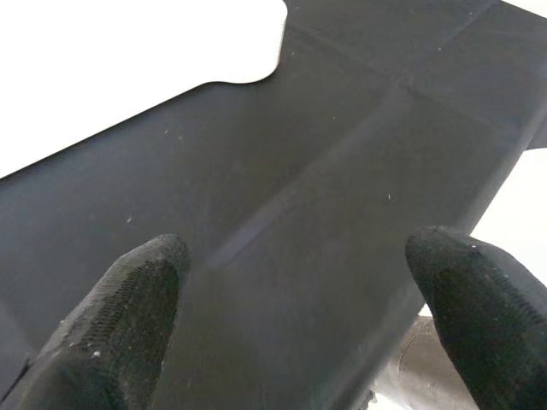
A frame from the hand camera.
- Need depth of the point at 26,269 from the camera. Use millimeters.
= 185
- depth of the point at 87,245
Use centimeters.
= 19.7
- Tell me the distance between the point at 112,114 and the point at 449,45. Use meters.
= 0.316
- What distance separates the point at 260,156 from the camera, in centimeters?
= 24.6
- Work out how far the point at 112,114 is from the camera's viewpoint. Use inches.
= 9.3
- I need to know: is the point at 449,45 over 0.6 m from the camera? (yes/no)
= no
